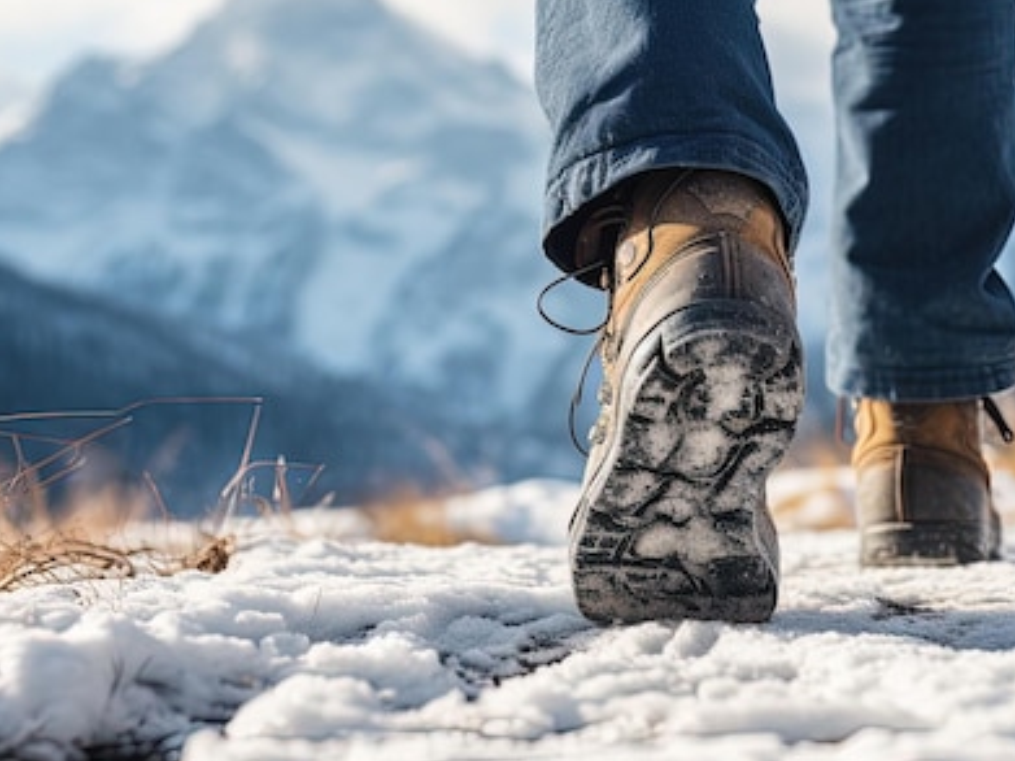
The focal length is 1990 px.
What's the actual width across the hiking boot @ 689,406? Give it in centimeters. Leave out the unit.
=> 10.6
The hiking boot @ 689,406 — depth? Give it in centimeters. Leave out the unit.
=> 107.7
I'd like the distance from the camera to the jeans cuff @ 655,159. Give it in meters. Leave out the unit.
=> 1.096
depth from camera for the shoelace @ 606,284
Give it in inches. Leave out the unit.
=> 46.0
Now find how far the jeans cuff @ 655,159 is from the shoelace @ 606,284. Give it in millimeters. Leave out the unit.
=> 105
